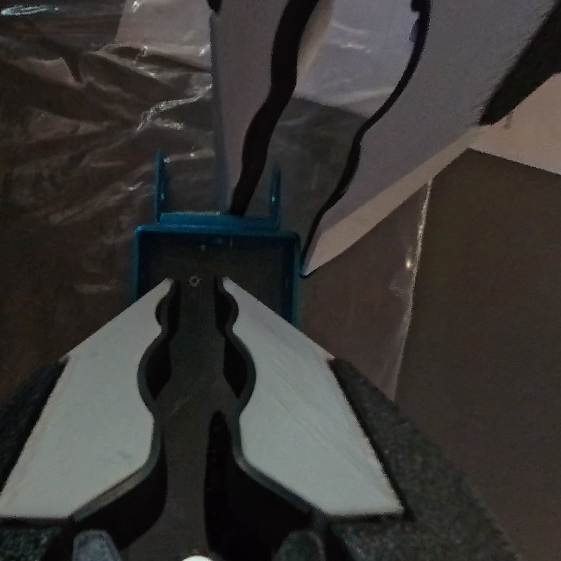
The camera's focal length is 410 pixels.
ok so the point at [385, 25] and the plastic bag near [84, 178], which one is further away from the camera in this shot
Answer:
The point at [385, 25]
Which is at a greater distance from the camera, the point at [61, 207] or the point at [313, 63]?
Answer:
The point at [313, 63]
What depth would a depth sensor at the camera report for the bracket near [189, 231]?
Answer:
Around 5.3 inches
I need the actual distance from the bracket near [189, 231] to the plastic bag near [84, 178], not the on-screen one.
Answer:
Around 2.2 inches
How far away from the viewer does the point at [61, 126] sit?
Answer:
Around 6.1 inches
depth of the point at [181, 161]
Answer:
Around 6.4 inches
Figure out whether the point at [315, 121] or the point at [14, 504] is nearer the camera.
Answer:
The point at [14, 504]
